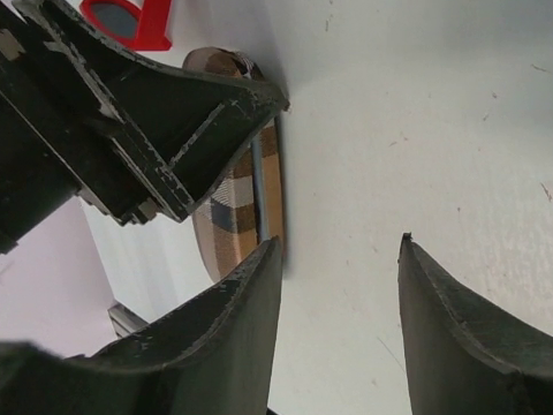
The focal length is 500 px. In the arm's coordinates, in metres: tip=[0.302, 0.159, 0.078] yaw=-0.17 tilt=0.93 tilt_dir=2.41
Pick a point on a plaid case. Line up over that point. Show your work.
Plaid case: pixel (249, 204)
Where the gripper would land: (473, 185)
Offset right in the image ≈ -0.120 m
Offset up in the image ≈ -0.044 m
Image right, in the arm's axes = (cos(yaw), sin(yaw)) = (cos(-0.17), sin(-0.17)) = (0.986, -0.169)
Image up, in the arm's axes = (-sin(yaw), cos(yaw)) = (0.169, 0.986)
Move = offset right * image right + offset up * image up = -0.120 * (0.986, -0.169) + (-0.044) * (0.169, 0.986) = (-0.126, -0.023) m
Target = tip + move = (0.302, 0.159) + (-0.126, -0.023) = (0.176, 0.136) m
Distance to move = sqrt((-0.126)^2 + (-0.023)^2) = 0.128 m
Already lined up (within 0.02 m)? 0.128 >= 0.02, so no
